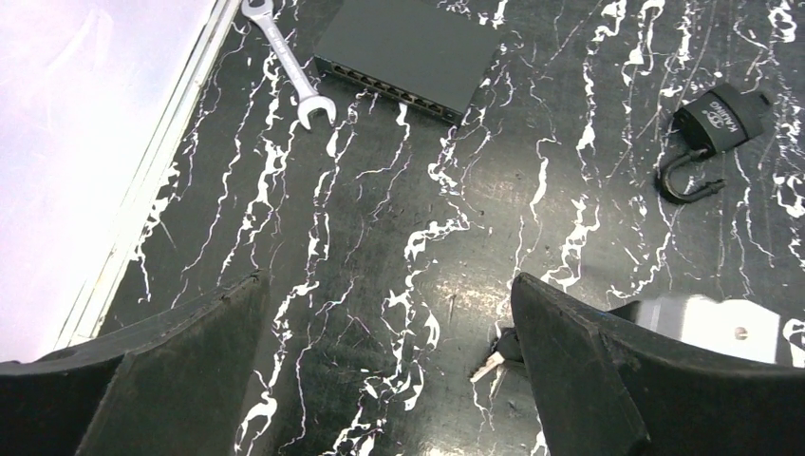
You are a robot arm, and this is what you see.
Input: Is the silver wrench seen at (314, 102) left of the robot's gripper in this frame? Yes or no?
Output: yes
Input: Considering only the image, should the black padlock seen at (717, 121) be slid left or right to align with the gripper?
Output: left
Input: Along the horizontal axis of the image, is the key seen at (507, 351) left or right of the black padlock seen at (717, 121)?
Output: left
